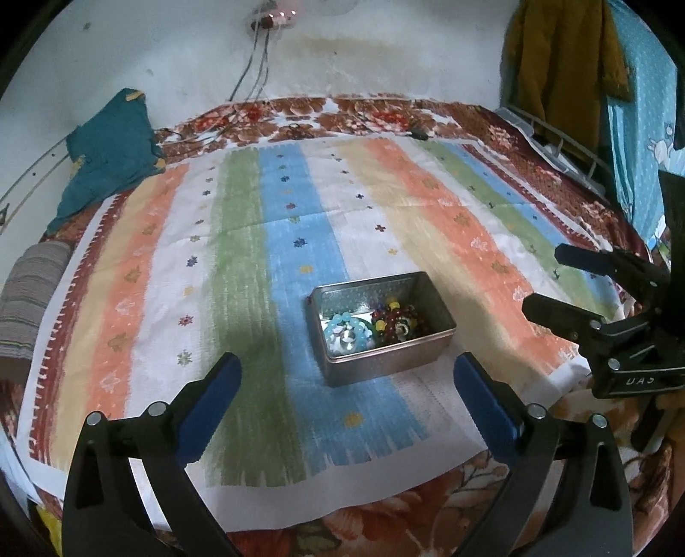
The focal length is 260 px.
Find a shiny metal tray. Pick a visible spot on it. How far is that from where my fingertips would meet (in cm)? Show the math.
Where the fingertips would meet: pixel (346, 351), depth: about 13.1 cm
Shiny metal tray: pixel (358, 296), depth: about 32.0 cm
Ahead = object depth - fingertip depth = 32.0 - 13.1 = 18.9 cm
Right of the fingertips: about 1.3 cm
Down from the fingertips: about -1.8 cm
Distance = sqrt(ahead^2 + right^2 + down^2) = sqrt(18.9^2 + 1.3^2 + (-1.8)^2) = 19.0 cm
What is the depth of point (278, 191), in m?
0.526
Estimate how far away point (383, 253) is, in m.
0.420
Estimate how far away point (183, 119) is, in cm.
76.1
